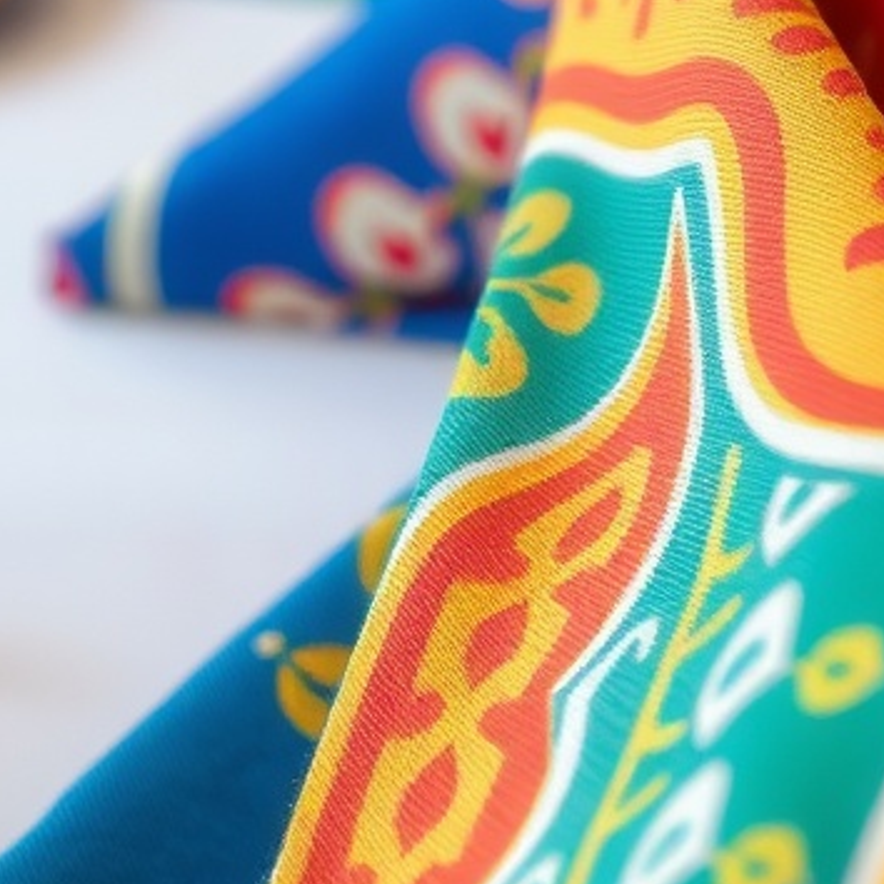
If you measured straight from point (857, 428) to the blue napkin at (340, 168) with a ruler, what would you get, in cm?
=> 23.3 cm
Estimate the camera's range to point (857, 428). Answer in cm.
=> 53.2 cm
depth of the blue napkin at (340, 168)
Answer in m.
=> 0.747 m
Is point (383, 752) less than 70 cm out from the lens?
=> Yes
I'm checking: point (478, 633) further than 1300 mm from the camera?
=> No
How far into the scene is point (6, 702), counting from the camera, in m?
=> 0.650 m
